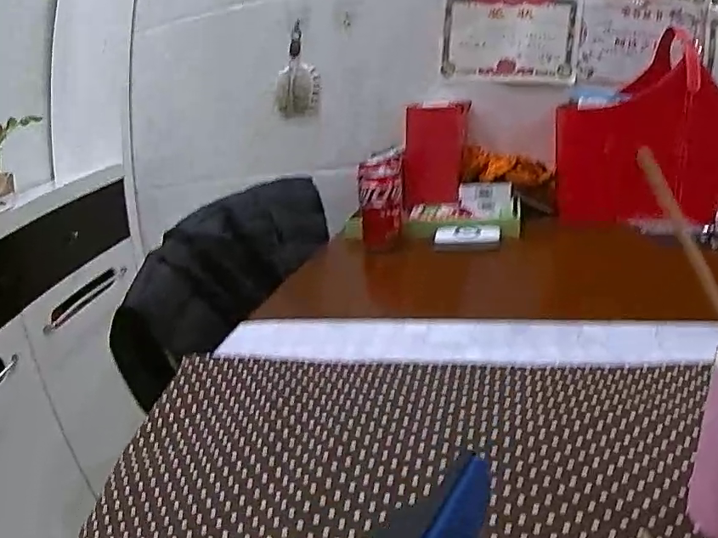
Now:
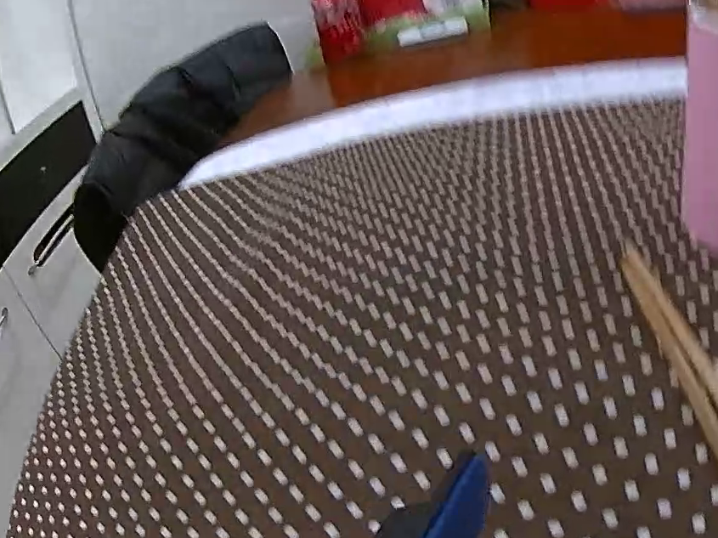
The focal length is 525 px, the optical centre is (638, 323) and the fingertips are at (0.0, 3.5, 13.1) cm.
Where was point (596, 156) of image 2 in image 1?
[616, 423]
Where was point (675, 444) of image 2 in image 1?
out of view
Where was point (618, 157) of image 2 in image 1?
[635, 427]
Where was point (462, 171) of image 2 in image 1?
[494, 415]
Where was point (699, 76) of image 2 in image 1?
[716, 406]
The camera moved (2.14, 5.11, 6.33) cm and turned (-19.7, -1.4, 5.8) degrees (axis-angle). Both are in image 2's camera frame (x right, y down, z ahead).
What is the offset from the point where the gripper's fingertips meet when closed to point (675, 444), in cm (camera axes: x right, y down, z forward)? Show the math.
Match in image 1: out of view, so can't triangulate
Depth: about 17.4 cm
Right of the camera = (x - centre x) * depth / focal length = (675 - 638) * 17.4 / 525 = 1.2 cm
Down from the camera = (y - centre y) * depth / focal length = (444 - 323) * 17.4 / 525 = 4.0 cm
From the fingertips = (right, down, depth) - fingertips = (1.2, 4.0, 17.4) - (0.0, 3.5, 13.1) = (1.2, 0.5, 4.3) cm
Would the fingertips close on that exact spot? no
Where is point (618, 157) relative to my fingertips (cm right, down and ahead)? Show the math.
Match in image 1: (635, 427)
Lens distortion: too large to triangulate
Depth: about 31.3 cm
Right of the camera: about -1.3 cm
Down from the camera: about -10.2 cm
From the fingertips = (right, down, depth) - fingertips = (-1.3, -10.2, 31.3) - (0.0, 3.5, 13.1) = (-1.3, -13.7, 18.2) cm
Would the fingertips close on that exact spot? no
